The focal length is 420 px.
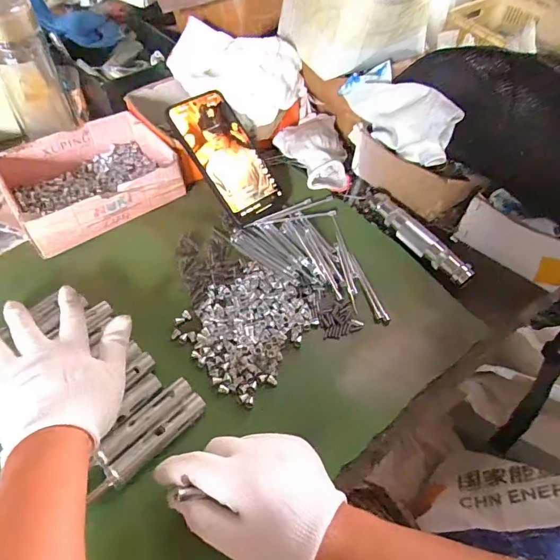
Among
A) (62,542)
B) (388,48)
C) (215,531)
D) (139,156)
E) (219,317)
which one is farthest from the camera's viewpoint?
(139,156)

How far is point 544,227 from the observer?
16.59 inches

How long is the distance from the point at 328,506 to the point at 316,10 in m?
0.48

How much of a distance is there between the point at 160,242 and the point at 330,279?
189 mm

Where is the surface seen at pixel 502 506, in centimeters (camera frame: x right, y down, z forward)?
(25.5, 26.0, 48.2)

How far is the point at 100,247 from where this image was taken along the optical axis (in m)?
0.46

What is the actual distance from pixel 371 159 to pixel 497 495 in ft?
1.38

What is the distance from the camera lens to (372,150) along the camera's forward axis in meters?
0.49

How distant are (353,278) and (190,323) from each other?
0.17 m

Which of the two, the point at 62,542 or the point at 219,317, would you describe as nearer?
the point at 62,542

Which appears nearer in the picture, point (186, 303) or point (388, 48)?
point (186, 303)

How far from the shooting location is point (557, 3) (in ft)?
4.40

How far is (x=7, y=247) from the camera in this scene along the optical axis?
454 millimetres

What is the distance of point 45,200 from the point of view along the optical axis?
0.49 meters

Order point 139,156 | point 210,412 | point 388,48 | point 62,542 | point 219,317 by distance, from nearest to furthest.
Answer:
point 62,542 → point 210,412 → point 219,317 → point 388,48 → point 139,156

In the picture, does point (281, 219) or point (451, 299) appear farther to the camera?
point (281, 219)

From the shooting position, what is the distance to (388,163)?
48.2 centimetres

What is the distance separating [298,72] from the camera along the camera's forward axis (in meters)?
0.51

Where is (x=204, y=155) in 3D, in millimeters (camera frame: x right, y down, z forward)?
(-85, -141, 475)

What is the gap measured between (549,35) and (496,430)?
137.8cm

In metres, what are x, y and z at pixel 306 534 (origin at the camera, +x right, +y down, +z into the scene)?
(0.017, 0.157, 0.260)

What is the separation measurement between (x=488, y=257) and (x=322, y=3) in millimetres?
331

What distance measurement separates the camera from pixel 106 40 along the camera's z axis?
1.874ft
